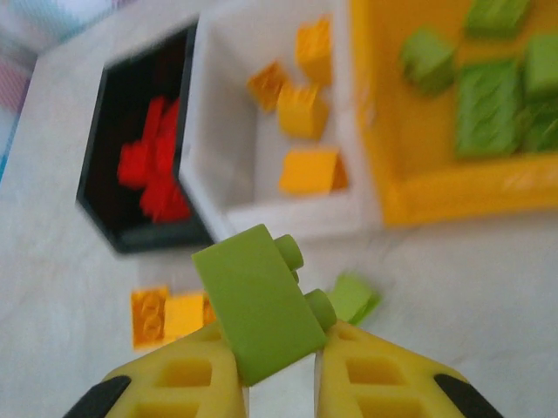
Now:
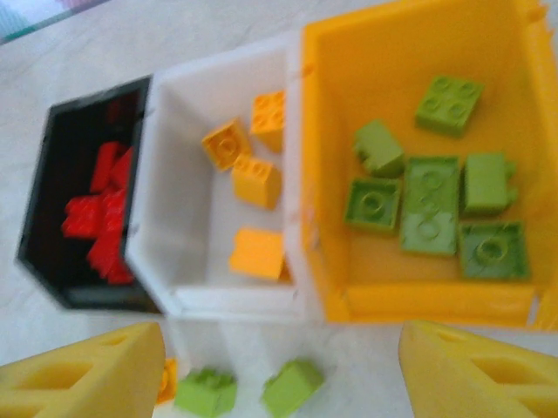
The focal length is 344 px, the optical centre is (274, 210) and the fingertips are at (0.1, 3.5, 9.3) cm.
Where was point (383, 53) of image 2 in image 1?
out of view
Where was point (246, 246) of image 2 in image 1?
[295, 167]
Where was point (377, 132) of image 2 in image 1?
[425, 37]
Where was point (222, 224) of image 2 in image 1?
[268, 163]
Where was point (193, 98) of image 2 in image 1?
[238, 39]
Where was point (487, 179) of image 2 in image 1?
[552, 55]
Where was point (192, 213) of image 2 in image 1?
[239, 149]
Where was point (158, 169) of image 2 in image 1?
[208, 97]
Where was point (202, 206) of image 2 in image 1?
[248, 146]
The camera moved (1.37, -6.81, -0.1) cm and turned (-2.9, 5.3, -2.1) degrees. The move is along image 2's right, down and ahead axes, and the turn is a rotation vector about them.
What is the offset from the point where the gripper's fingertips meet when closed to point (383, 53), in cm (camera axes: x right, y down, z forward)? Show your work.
Match in image 1: out of view, so can't triangulate
Depth ≈ 21.7 cm
Right of the camera = (x − centre x) × depth / focal length = (383 − 274) × 21.7 / 344 = 6.9 cm
Down from the camera = (y − centre y) × depth / focal length = (53 − 210) × 21.7 / 344 = -9.9 cm
Offset = (right, down, depth) − fingertips = (6.9, -9.9, 21.7) − (0.1, 3.5, 9.3) = (6.8, -13.4, 12.4) cm
Between the fingers? no
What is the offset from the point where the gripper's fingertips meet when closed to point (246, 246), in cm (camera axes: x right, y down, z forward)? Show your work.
Match in image 1: (295, 167)
Lens distortion: small
Without the rotation = (295, 167) rotated by (2.9, -5.3, 2.1) degrees = (265, 149)
Parallax in y = 149 − 246 = -97 px
Pixels from centre = 149 − 210 = -61 px
Depth = (focal length × move down − pixels from centre × move ahead) / parallax = (344 × (-6.81) − (-61) × (-0.1)) / (-97) = (-2342.64 − 6.1) / (-97) = -2348.74 / (-97) = 24.2 cm
Right of the camera = (x − centre x) × depth / focal length = (246 − 274) × 24.2 / 344 = -2.0 cm
Down from the camera = (y − centre y) × depth / focal length = (246 − 210) × 24.2 / 344 = 2.5 cm
Offset = (right, down, depth) − fingertips = (-2.0, 2.5, 24.2) − (0.1, 3.5, 9.3) = (-2.1, -1.0, 14.9) cm
Between the fingers? no
